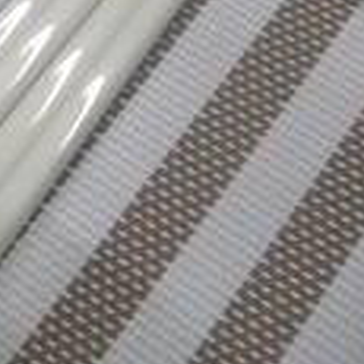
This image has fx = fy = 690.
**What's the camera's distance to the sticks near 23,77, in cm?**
11.8

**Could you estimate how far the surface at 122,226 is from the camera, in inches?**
4.5

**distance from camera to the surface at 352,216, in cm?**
11.4

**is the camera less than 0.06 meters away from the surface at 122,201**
no

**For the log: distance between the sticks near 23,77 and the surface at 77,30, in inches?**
0.5

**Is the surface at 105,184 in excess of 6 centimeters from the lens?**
yes

